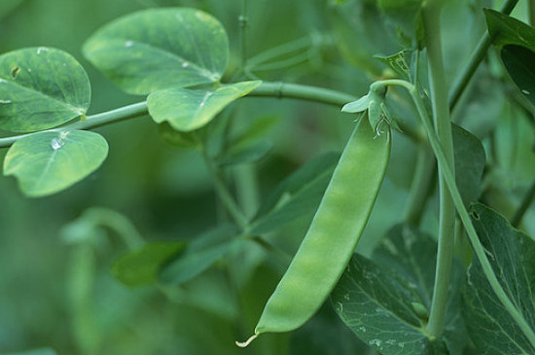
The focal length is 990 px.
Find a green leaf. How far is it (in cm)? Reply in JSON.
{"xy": [160, 50], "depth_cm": 32.2}
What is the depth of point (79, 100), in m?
0.297
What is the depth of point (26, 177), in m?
0.255
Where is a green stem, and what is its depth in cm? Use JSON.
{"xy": [226, 195], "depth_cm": 37.2}
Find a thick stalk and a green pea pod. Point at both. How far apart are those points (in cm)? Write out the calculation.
Thick stalk: at (448, 150), depth ≈ 27.7 cm
Green pea pod: at (330, 231), depth ≈ 27.6 cm
Difference across the image ≈ 4.0 cm
Depth difference = 27.7 − 27.6 = 0.1 cm
Distance = √(difference across the image² + depth difference²) = √(4.0² + 0.1²) = 4.0 cm
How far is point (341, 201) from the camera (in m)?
0.276
